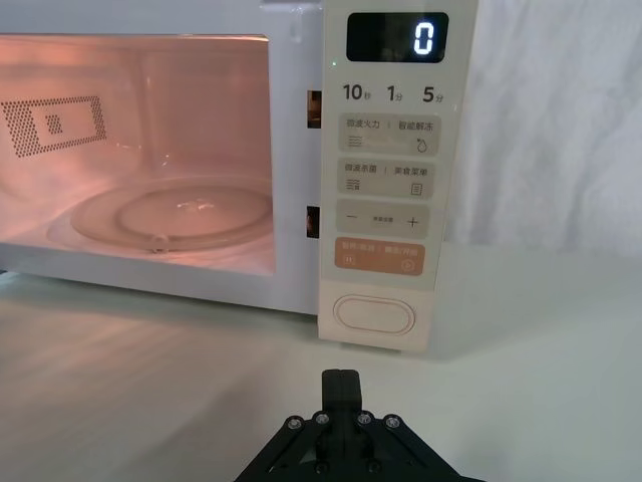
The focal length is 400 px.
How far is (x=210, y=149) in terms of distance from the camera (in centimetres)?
56.9

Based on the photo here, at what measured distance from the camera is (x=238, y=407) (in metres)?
0.254

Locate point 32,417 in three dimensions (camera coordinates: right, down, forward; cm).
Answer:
(-17.8, 10.7, 24.2)

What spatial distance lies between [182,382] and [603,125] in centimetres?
54.2

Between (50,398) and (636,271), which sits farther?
(636,271)

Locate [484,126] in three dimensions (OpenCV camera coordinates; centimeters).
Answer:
(20.8, -14.9, 50.0)

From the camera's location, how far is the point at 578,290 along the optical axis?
1.303 ft

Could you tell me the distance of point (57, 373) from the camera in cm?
27.6

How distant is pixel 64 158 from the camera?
0.440 m

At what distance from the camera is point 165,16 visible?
0.226 metres

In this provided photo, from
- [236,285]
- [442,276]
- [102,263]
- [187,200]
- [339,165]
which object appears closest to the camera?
[339,165]

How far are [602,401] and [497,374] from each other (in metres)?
0.067

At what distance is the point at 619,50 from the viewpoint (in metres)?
0.446

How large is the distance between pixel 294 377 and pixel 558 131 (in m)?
0.445

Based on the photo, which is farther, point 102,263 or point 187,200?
point 187,200

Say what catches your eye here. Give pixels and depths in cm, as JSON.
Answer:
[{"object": "cream pill-shaped button", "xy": [373, 314], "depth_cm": 27.6}, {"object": "display", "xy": [395, 39], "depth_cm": 20.6}, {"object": "orange key", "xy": [379, 256], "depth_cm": 25.7}]

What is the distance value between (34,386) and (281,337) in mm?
172

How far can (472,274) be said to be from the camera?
0.424 m
